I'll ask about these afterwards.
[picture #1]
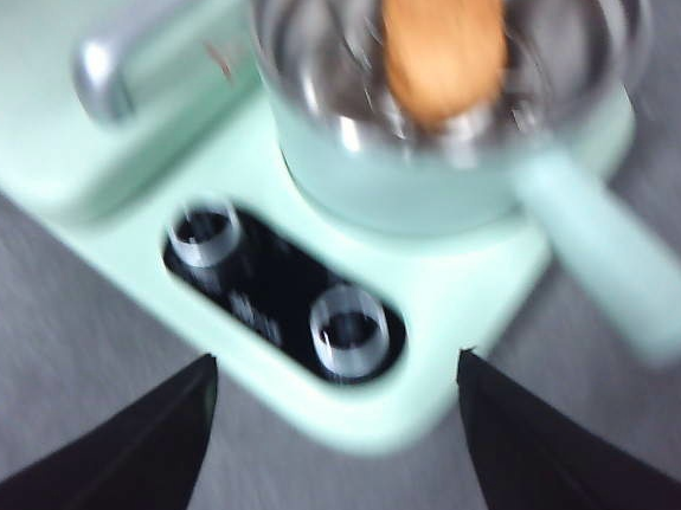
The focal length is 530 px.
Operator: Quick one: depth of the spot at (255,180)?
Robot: 28.0 centimetres
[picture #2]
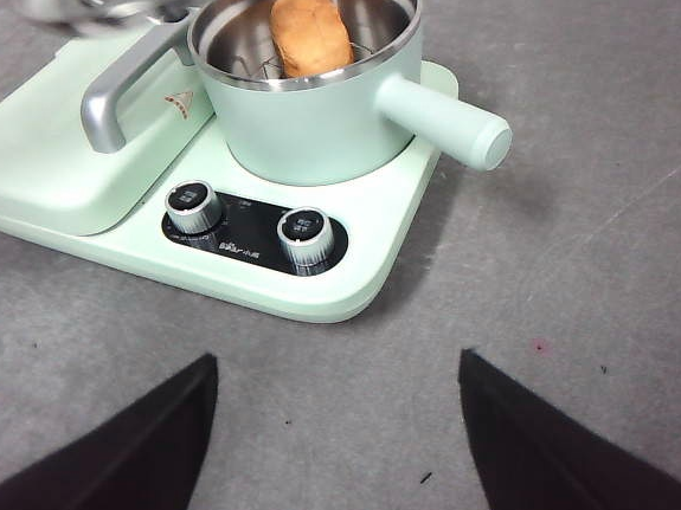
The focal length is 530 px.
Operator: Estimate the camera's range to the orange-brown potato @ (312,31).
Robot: 34.6 centimetres
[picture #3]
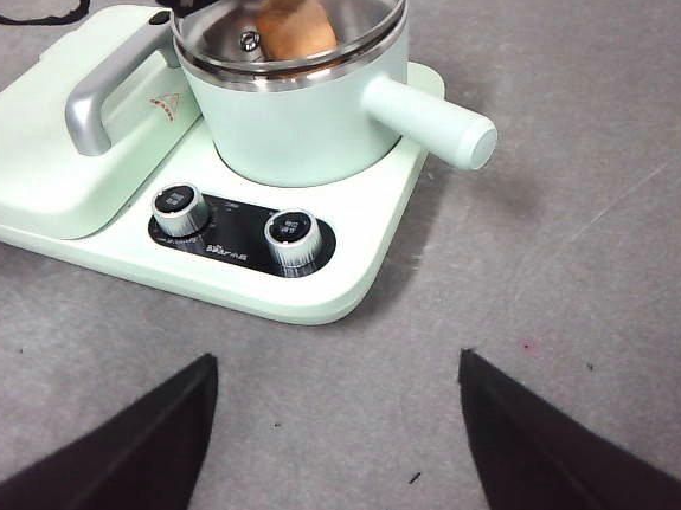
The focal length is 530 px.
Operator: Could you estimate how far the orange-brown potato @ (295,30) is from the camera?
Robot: 34.6 centimetres
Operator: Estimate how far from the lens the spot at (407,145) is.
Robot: 38.5 centimetres
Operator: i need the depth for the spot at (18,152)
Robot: 38.1 centimetres
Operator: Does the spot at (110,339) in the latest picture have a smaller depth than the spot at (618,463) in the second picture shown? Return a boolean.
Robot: False
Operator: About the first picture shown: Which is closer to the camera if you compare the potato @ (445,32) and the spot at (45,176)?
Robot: The potato @ (445,32)
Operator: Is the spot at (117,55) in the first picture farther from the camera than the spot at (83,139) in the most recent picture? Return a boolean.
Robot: False
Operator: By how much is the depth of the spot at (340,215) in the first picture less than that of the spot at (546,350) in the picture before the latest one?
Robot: 7.7 centimetres
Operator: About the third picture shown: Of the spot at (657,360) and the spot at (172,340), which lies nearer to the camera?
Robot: The spot at (657,360)
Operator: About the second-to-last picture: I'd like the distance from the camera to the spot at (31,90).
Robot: 44.2 centimetres
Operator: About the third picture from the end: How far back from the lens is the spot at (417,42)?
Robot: 21.5 centimetres
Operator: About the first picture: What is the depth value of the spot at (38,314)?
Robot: 31.3 centimetres
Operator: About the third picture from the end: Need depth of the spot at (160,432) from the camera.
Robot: 9.1 centimetres
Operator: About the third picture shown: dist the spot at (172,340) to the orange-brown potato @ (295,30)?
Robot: 22.5 centimetres
